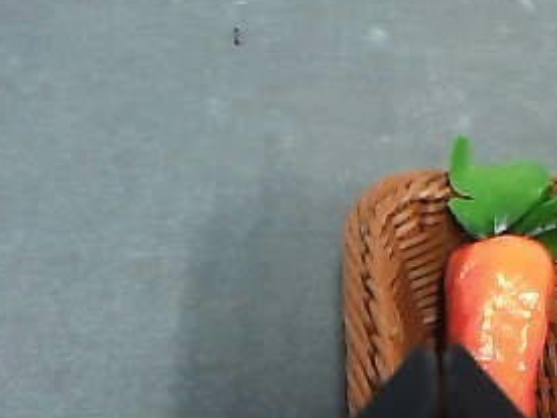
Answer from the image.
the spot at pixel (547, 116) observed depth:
0.480 m
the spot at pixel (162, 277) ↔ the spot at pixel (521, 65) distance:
0.241 m
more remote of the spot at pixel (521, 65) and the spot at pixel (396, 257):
The spot at pixel (521, 65)
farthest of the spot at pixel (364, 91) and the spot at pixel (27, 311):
The spot at pixel (364, 91)
